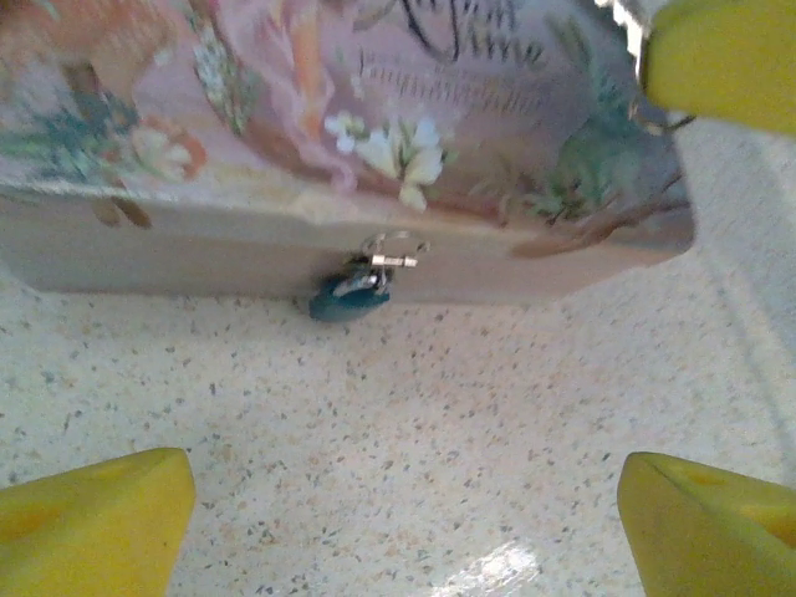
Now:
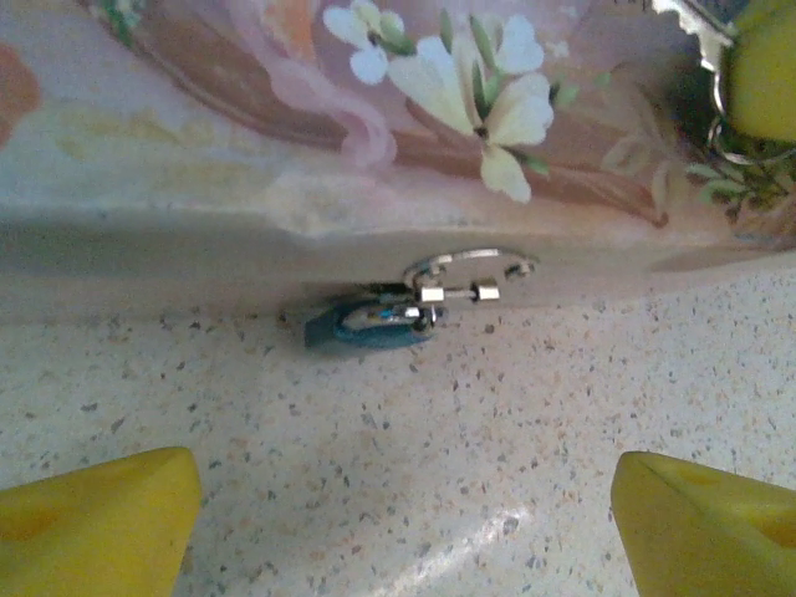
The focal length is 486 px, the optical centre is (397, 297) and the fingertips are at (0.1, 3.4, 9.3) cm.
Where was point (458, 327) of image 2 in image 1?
[416, 314]
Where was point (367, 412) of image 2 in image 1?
[350, 367]
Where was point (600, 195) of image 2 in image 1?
[466, 209]
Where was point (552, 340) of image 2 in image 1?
[487, 327]
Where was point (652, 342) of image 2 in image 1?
[565, 335]
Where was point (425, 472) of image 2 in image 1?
[391, 412]
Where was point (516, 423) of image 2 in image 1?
[458, 384]
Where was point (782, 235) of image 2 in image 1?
[584, 236]
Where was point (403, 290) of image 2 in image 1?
[365, 263]
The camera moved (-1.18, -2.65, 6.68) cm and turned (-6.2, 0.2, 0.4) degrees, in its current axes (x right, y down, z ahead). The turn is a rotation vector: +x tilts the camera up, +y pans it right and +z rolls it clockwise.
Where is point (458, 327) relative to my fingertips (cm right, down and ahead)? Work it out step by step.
Same point in image 1: (416, 314)
Lens distortion: small
Corrected for the turn = (416, 314) rotated by (6.2, -0.2, -0.4) degrees = (414, 261)
Disparity in y = 261 - 327 = -66 px
Pixels from centre = 261 - 297 = -36 px
Depth = (focal length * move down - pixels from centre * move ahead) / disparity = (486 * (-2.65) - (-36) * 6.68) / (-66) = (-1287.9 - (-240.48)) / (-66) = -1047.42 / (-66) = 15.9 cm
Right of the camera = (x - centre x) * depth / focal length = (458 - 397) * 15.9 / 486 = 2.0 cm
Down from the camera = (y - centre y) * depth / focal length = (327 - 297) * 15.9 / 486 = 1.0 cm
From the fingertips = (right, down, depth) - fingertips = (2.0, 1.0, 15.9) - (0.1, 3.4, 9.3) = (1.9, -2.4, 6.6) cm
If I closed now, would that point be between the fingertips? no
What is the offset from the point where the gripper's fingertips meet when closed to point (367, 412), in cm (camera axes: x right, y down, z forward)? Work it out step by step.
Same point in image 1: (350, 367)
Lens distortion: small
Corrected for the turn = (350, 367) rotated by (6.2, -0.2, -0.4) degrees = (349, 314)
Disparity in y = 314 - 412 = -98 px
Pixels from centre = 314 - 297 = 17 px
Depth = (focal length * move down - pixels from centre * move ahead) / disparity = (486 * (-2.65) - 17 * 6.68) / (-98) = (-1287.9 - 113.56) / (-98) = -1401.46 / (-98) = 14.3 cm
Right of the camera = (x - centre x) * depth / focal length = (367 - 397) * 14.3 / 486 = -0.9 cm
Down from the camera = (y - centre y) * depth / focal length = (412 - 297) * 14.3 / 486 = 3.4 cm
From the fingertips = (right, down, depth) - fingertips = (-0.9, 3.4, 14.3) - (0.1, 3.4, 9.3) = (-1.0, 0.0, 5.0) cm
If I closed now, would that point be between the fingertips? no
